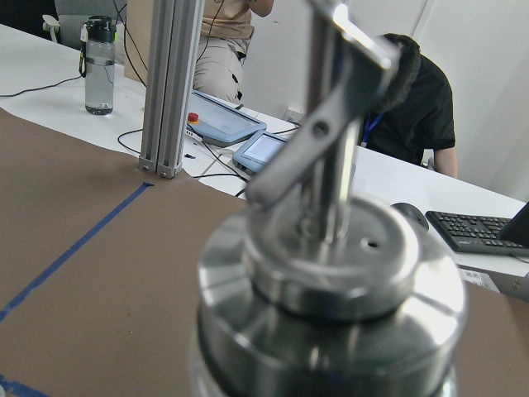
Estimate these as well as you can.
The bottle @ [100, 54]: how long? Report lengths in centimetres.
24.2
